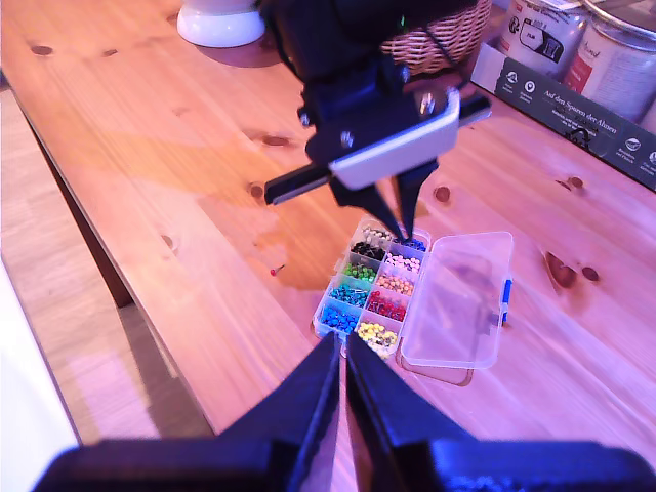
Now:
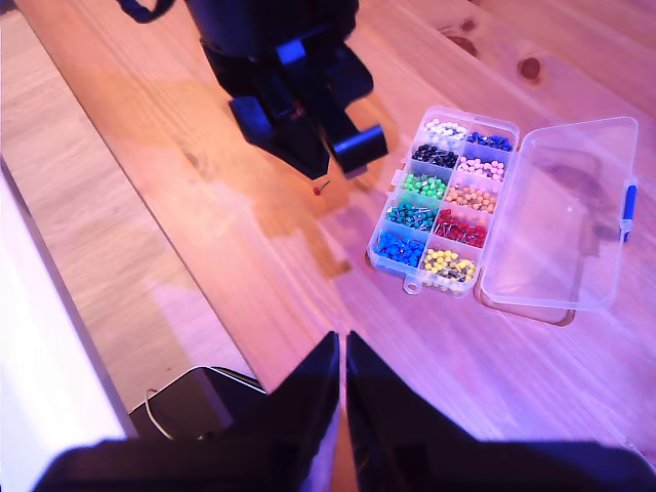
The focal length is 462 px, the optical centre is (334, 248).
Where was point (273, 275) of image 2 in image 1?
[231, 338]
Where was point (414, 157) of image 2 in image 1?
[352, 250]
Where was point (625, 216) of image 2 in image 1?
[503, 301]
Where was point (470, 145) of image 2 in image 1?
[395, 244]
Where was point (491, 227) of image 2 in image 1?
[409, 306]
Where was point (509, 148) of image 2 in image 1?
[424, 249]
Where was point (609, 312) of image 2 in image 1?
[497, 378]
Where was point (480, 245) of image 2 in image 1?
[401, 320]
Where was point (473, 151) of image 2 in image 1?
[397, 249]
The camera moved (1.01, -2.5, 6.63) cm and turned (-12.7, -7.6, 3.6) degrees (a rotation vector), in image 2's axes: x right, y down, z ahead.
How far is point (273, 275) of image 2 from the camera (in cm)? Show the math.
Same point in image 1: (231, 338)
Lens distortion: small
Without the rotation = (231, 338) rotated by (12.7, 7.6, -3.6) degrees = (298, 238)
Parallax in y = 238 - 275 = -37 px
Pixels from centre = 238 - 248 = -10 px
Depth = (focal length × move down - pixels from centre × move ahead) / parallax = (462 × (-2.5) - (-10) × 6.63) / (-37) = (-1155 - (-66.3)) / (-37) = -1088.7 / (-37) = 29.4 cm
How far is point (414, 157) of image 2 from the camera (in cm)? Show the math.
Same point in image 1: (352, 250)
Lens distortion: small
Without the rotation = (352, 250) rotated by (12.7, 7.6, -3.6) degrees = (412, 142)
Parallax in y = 142 - 157 = -15 px
Pixels from centre = 142 - 248 = -106 px
Depth = (focal length × move down - pixels from centre × move ahead) / parallax = (462 × (-2.5) - (-106) × 6.63) / (-15) = (-1155 - (-702.78)) / (-15) = -452.22 / (-15) = 30.1 cm
